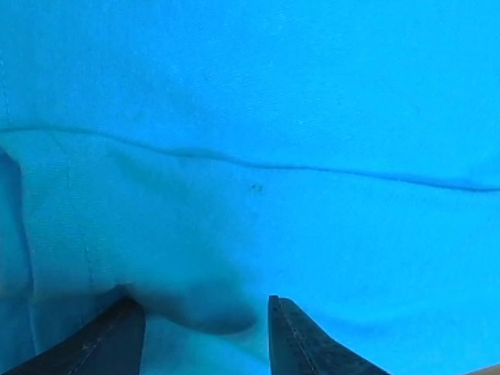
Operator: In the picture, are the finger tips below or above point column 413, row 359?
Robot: In the picture, the finger tips are above point column 413, row 359.
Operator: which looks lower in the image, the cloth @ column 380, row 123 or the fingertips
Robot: The fingertips are lower in the image.
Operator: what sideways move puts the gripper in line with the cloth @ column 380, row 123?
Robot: The side offset from the fingertips to the cloth @ column 380, row 123 works out to 0.057 metres to the right.
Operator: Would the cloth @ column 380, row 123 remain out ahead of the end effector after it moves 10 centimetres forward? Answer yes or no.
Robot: No
